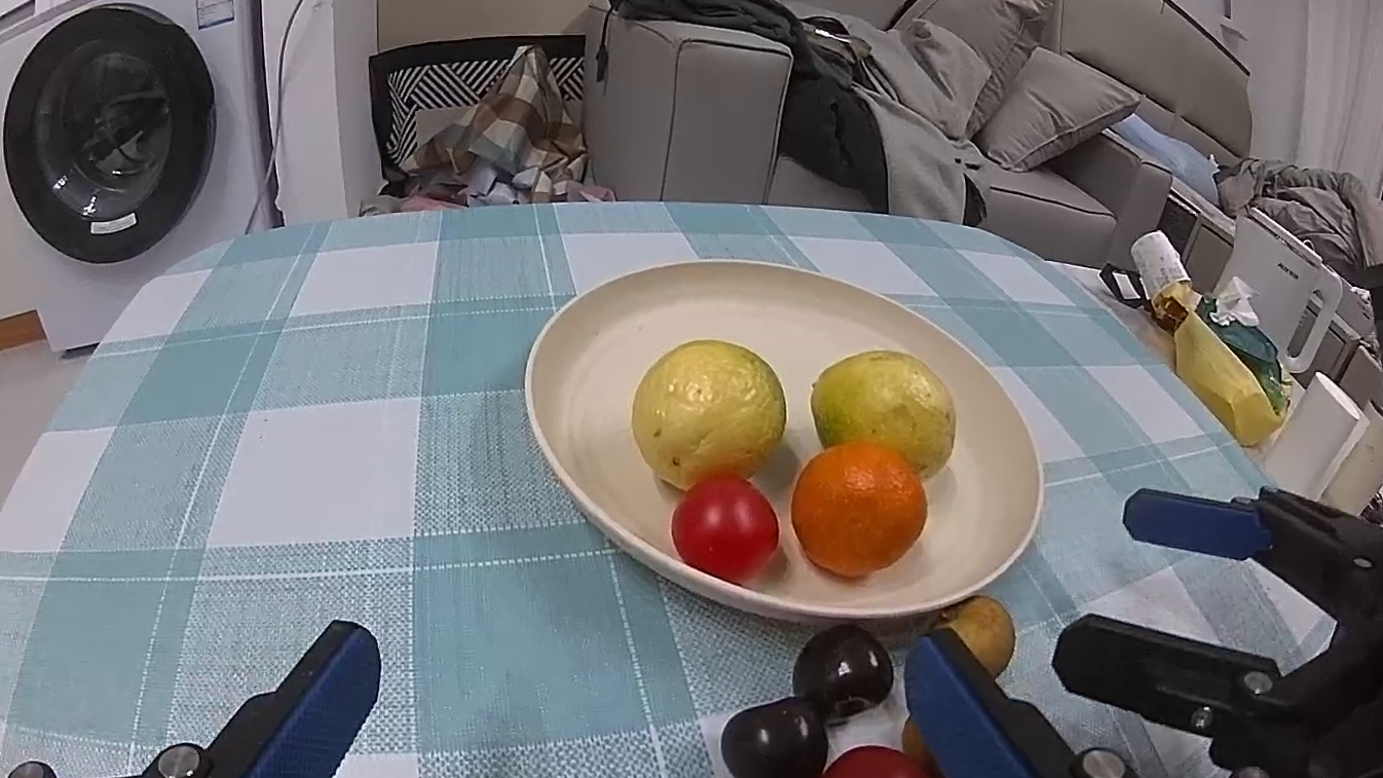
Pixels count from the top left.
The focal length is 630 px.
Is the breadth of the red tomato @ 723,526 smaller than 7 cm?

yes

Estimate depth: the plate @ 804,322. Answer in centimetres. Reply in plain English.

Somewhere near 29.5 cm.

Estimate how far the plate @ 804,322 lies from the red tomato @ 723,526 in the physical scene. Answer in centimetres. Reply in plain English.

About 16.1 cm, straight-line.

